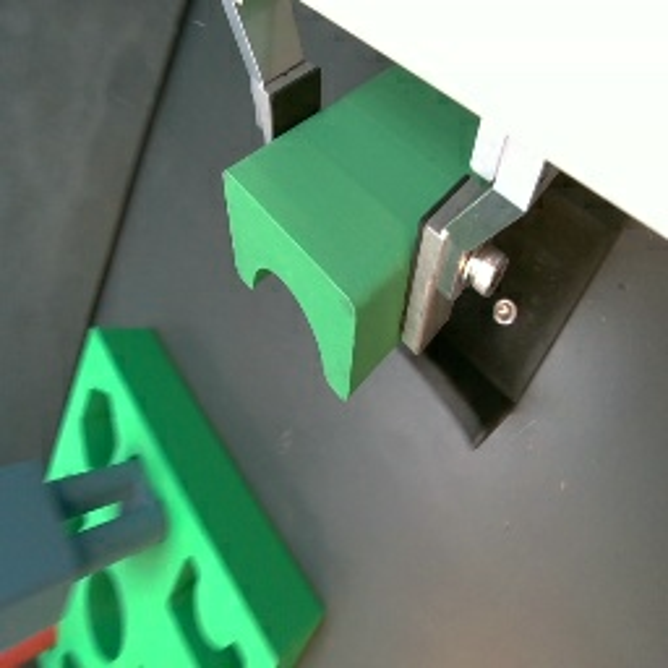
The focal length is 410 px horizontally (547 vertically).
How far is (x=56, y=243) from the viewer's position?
368 mm

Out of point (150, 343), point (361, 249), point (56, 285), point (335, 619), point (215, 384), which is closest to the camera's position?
point (361, 249)

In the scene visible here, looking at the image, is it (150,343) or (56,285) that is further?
(56,285)

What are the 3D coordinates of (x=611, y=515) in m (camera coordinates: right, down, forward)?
(0.126, 0.059, 0.179)

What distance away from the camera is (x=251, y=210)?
0.431ft

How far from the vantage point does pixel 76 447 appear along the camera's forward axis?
1.070 feet

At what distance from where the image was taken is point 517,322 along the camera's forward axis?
7.62 inches

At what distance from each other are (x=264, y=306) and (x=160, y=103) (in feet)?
0.593

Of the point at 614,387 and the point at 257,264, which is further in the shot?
the point at 614,387

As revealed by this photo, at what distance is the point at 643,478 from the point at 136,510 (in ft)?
0.901

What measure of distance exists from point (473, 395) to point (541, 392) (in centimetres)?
5.5

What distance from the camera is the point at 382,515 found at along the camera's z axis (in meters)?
0.238

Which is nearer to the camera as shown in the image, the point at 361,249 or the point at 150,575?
the point at 361,249

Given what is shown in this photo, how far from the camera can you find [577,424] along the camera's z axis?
0.611 feet

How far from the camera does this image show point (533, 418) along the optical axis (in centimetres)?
19.6

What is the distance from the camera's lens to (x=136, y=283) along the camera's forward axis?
1.203 feet

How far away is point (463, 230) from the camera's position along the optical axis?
10.6 cm

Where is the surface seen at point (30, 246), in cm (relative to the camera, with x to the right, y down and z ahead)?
(-26.8, -6.1, 36.5)

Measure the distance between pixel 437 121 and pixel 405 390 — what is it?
116mm

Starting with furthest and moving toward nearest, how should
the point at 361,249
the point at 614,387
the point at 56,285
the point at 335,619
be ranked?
the point at 56,285
the point at 335,619
the point at 614,387
the point at 361,249

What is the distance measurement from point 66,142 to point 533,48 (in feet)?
1.263

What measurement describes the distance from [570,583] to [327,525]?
133mm

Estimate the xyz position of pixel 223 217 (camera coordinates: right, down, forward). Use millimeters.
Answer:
(-78, -68, 309)
